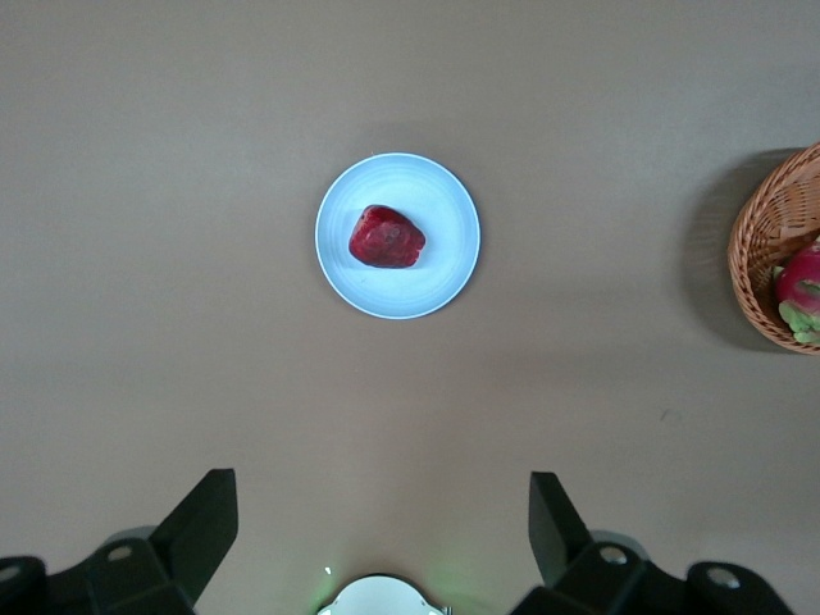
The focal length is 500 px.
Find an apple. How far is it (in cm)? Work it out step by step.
Location: (386, 237)
Edge pixels: (357, 225), (418, 256)
Size in pixels = √((418 − 357)² + (256 − 225)²) = 68 px
Physical size ≈ 8.0 cm
Depth = focal length × physical size ÷ size in pixels = 500 × 8.0 ÷ 68 = 58.8 cm
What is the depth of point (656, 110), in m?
0.585
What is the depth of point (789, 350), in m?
0.633
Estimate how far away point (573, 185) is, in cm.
60.5
